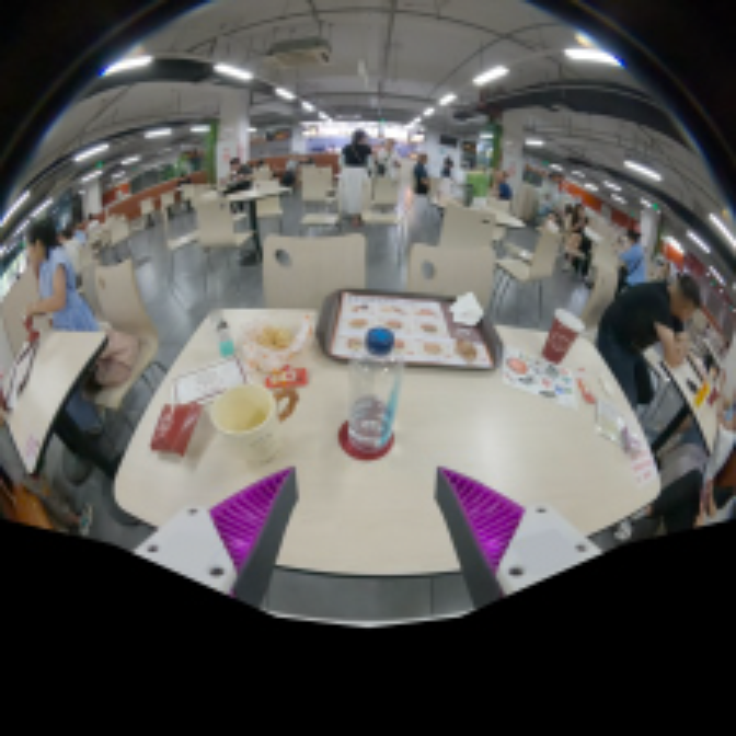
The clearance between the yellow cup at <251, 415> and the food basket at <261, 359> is 123 millimetres.
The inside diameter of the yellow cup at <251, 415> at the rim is 85 millimetres.
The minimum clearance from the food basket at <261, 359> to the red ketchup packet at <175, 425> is 119 millimetres.
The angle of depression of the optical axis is 44°.
